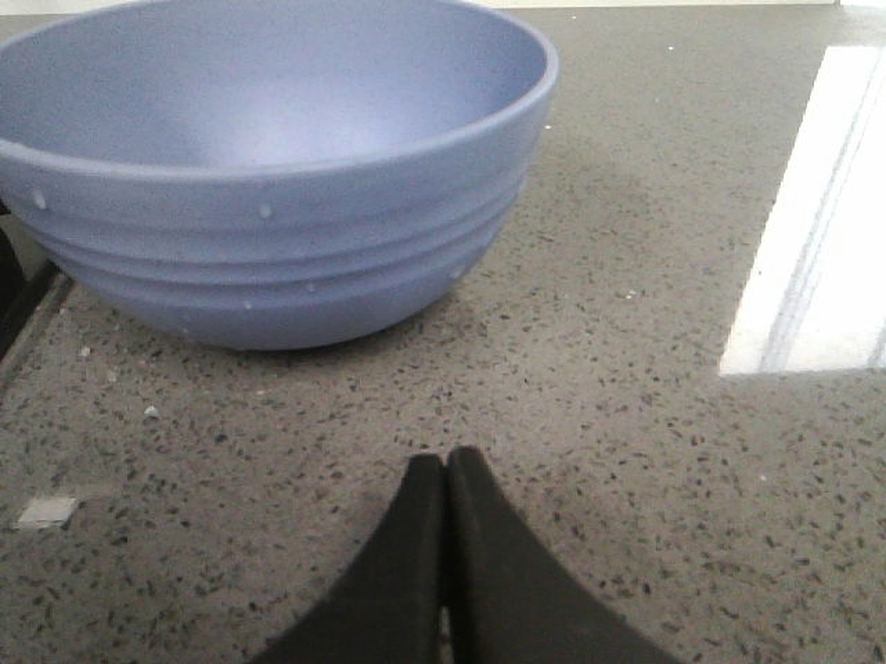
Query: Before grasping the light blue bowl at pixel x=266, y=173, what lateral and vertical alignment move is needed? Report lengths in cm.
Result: 3.3 to the left, 5.2 up
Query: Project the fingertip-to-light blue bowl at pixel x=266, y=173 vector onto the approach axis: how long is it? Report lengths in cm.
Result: 2.4
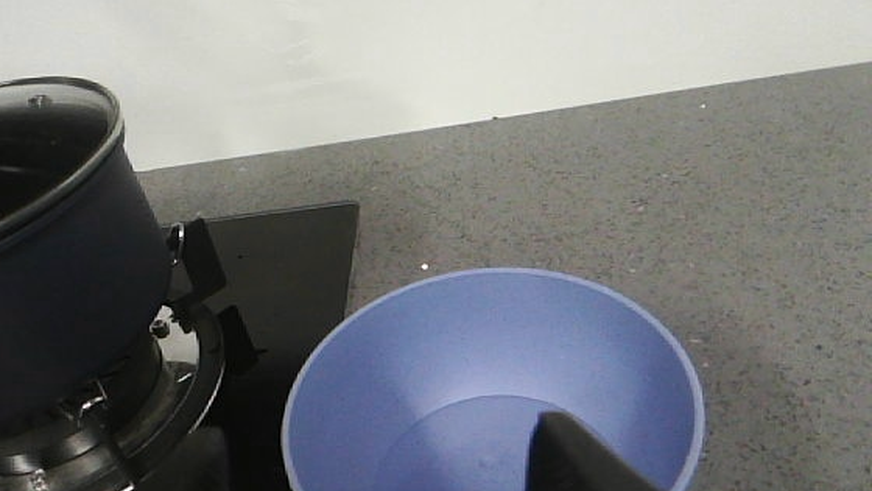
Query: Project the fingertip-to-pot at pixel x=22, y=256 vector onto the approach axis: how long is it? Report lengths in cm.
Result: 17.3
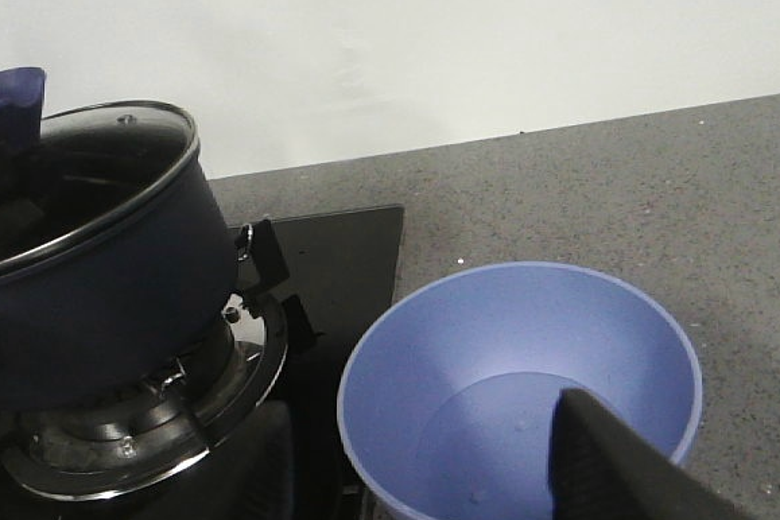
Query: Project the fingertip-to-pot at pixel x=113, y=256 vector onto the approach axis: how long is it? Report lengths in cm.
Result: 17.4
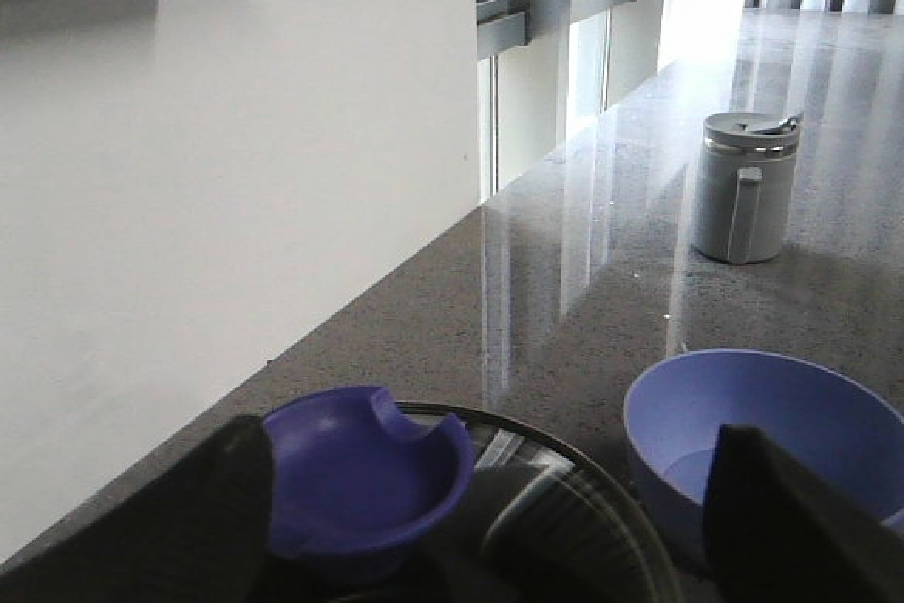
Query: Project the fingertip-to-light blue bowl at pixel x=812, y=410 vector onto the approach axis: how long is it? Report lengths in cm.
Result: 28.5
